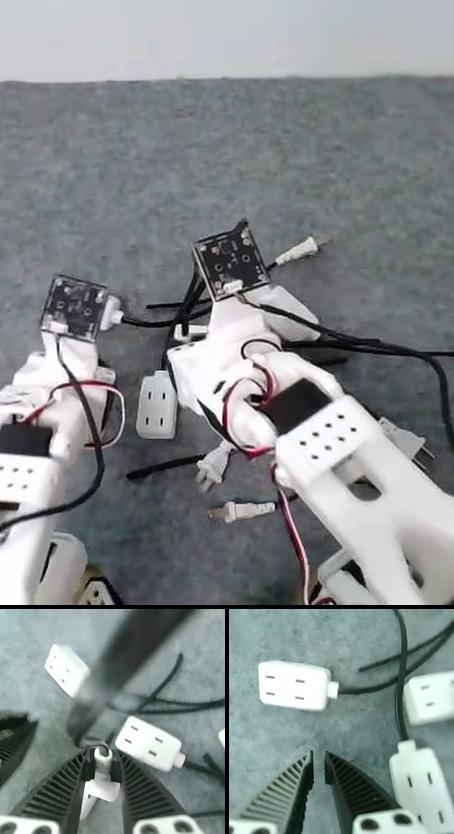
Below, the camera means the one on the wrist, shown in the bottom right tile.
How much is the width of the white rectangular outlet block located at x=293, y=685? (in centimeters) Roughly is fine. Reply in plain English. The width of the white rectangular outlet block located at x=293, y=685 is 3 cm.
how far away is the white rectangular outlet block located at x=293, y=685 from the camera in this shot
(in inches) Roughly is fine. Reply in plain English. Looking through the camera, the white rectangular outlet block located at x=293, y=685 is about 6 in away.
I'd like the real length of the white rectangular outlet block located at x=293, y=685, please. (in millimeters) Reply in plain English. Tip to tip, the white rectangular outlet block located at x=293, y=685 measures about 57 mm.
